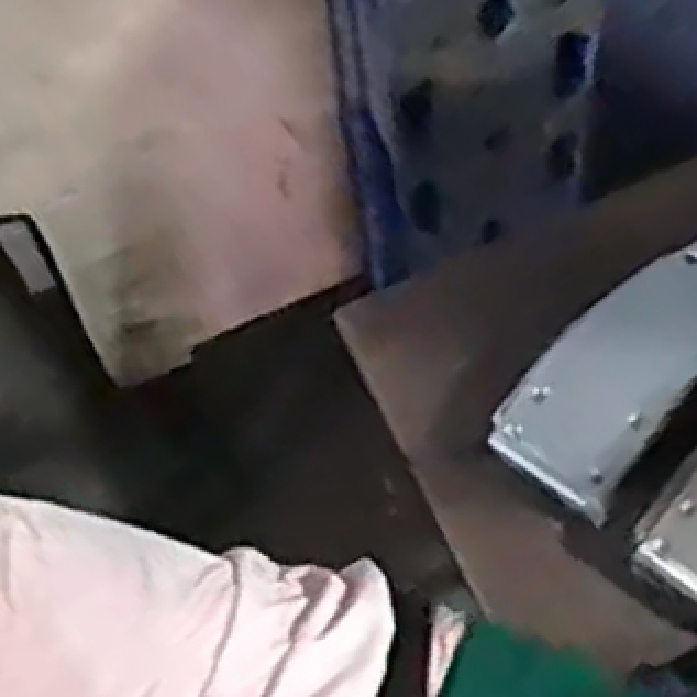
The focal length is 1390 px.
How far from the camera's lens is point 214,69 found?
41.92 inches

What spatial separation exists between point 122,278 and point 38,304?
0.332 meters

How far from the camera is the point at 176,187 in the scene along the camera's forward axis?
44.84 inches

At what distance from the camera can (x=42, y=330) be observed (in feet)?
5.168

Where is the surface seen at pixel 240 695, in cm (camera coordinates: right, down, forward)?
(-3.2, 10.2, 41.0)

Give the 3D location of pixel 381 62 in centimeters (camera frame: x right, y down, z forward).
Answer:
(2.2, -18.2, 89.8)

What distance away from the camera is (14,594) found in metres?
0.385

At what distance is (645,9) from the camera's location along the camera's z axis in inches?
42.70

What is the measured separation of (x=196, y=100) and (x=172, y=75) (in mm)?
32

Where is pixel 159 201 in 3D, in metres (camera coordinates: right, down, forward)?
(-0.150, -0.117, 1.146)

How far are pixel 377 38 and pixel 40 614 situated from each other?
57.4 cm

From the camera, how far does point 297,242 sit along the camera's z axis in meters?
1.276

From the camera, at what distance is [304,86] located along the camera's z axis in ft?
3.653

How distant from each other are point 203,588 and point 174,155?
73.8 cm

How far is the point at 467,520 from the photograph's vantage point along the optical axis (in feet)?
2.249

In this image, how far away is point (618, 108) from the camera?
1.167m
